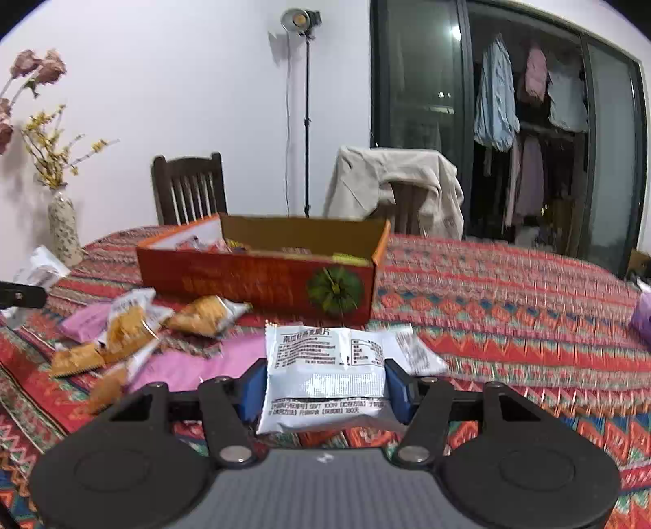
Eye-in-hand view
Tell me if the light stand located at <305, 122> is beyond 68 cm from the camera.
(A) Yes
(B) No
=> A
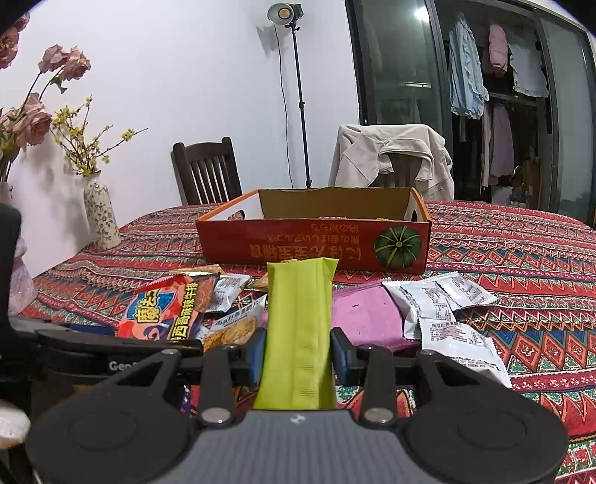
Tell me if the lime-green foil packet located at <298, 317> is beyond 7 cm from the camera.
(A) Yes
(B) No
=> A
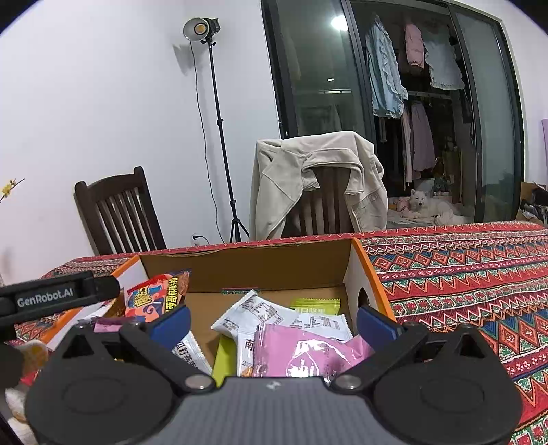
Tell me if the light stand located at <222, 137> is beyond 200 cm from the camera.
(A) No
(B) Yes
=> A
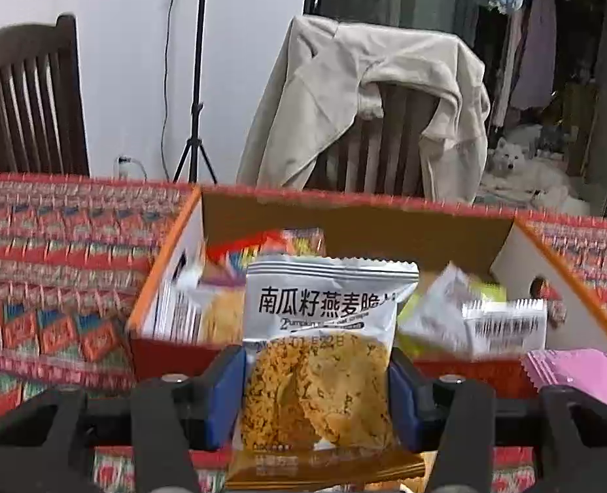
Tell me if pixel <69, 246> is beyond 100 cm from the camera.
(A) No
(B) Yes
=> A
